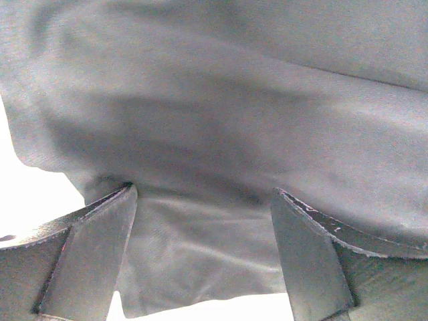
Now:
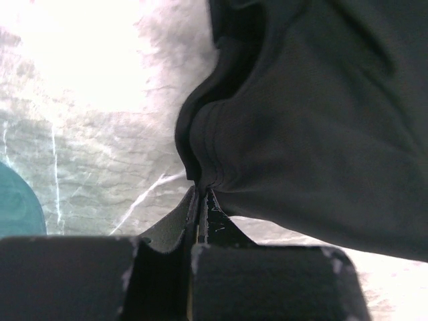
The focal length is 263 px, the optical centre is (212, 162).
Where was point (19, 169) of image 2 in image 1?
out of view
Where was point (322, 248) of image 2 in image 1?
on the gripper
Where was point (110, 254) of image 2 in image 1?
on the gripper
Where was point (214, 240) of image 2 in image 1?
on the gripper
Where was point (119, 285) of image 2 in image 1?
on the gripper
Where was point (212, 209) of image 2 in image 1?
on the gripper
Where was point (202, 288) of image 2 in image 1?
on the gripper
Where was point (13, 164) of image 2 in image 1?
out of view
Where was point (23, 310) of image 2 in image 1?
on the gripper
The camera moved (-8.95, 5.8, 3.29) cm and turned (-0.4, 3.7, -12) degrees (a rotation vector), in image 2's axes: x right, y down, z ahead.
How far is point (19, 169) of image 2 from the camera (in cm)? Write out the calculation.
In image 1: out of view, so can't triangulate
Depth by eye ≈ 14.2 cm
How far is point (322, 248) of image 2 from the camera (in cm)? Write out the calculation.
In image 1: it moves with the camera, so can't triangulate
Depth by eye ≈ 3.3 cm
